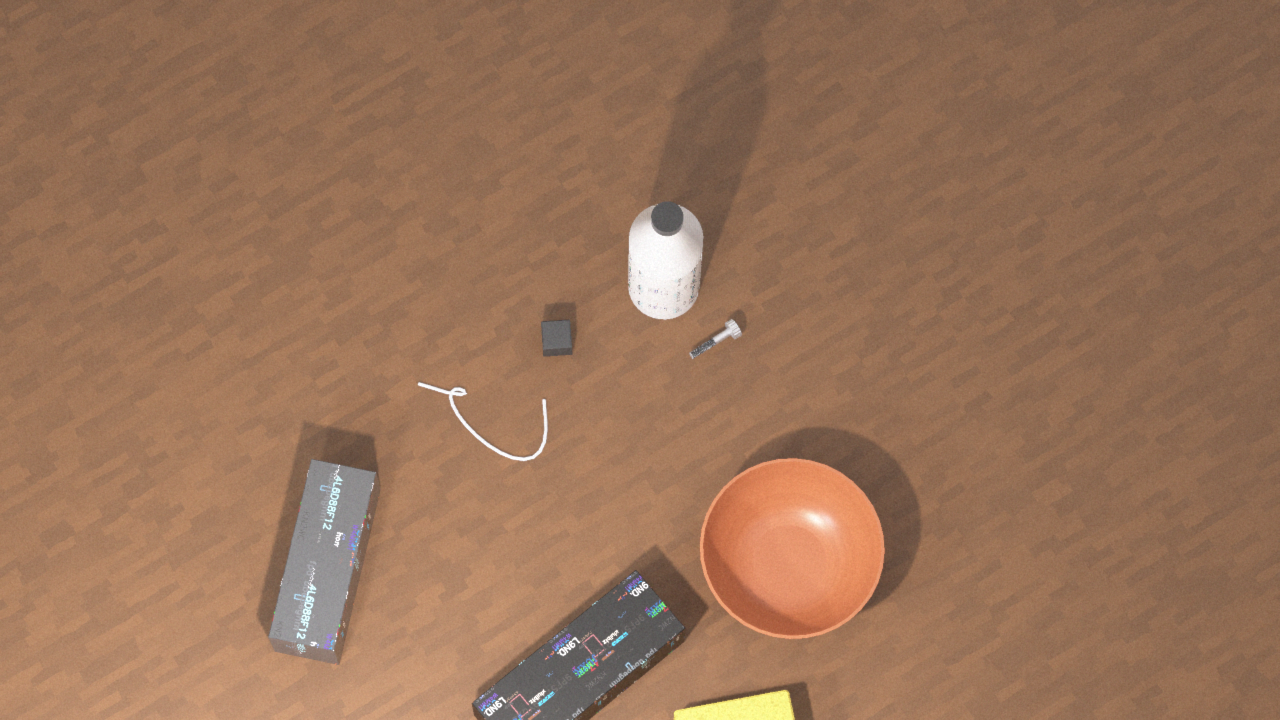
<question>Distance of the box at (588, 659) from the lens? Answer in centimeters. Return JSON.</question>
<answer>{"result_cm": 336}</answer>
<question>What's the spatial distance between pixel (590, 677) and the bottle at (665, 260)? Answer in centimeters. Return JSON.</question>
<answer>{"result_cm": 40}</answer>
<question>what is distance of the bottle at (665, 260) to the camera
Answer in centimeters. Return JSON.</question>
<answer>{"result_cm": 336}</answer>
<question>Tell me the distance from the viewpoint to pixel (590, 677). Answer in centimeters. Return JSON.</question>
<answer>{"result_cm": 336}</answer>
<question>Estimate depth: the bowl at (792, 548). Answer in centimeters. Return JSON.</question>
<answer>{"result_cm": 346}</answer>
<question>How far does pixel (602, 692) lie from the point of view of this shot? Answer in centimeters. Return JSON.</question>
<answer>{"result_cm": 335}</answer>
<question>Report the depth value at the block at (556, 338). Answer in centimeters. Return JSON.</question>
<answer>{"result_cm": 348}</answer>
